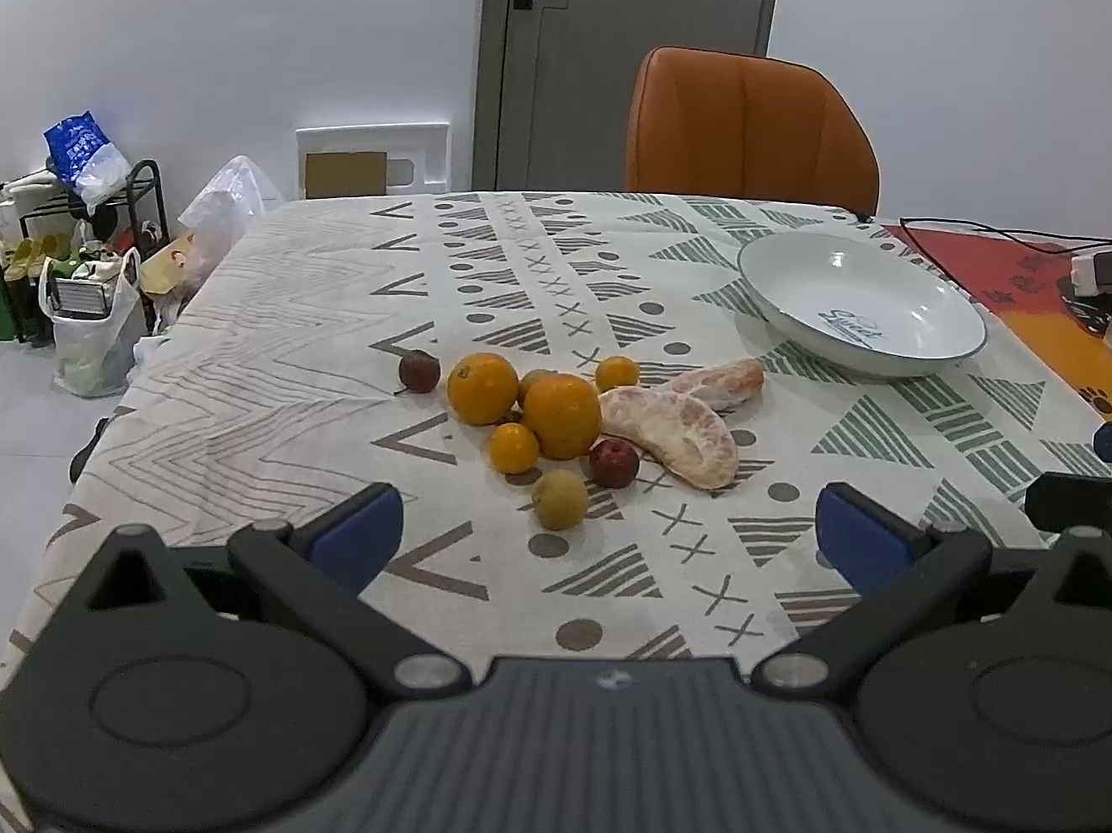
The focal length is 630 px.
Moving the rack at (144, 180) over to the white bowl at (866, 310) requires a horizontal shift in the frame to the right.
The horizontal direction the dark fruit at (612, 459) must move in the image to reach the white bowl at (866, 310) is right.
From the camera's view, relative to the yellow-green fruit at (561, 492), the rack at (144, 180) is on the left.
The answer for where the yellow-green fruit at (561, 492) is vertically in the image relative to the rack at (144, 180) is down.
Along the image's vertical axis, the dark fruit at (612, 459) is displaced from the white bowl at (866, 310) in this direction: down.
Against the white bowl at (866, 310), in depth from the camera, the rack at (144, 180) is farther.
toward the white bowl at (866, 310), the camera-relative depth direction for the dark fruit at (612, 459): farther
Pushing the white bowl at (866, 310) to the yellow-green fruit at (561, 492) moves it, in depth from the camera, closer
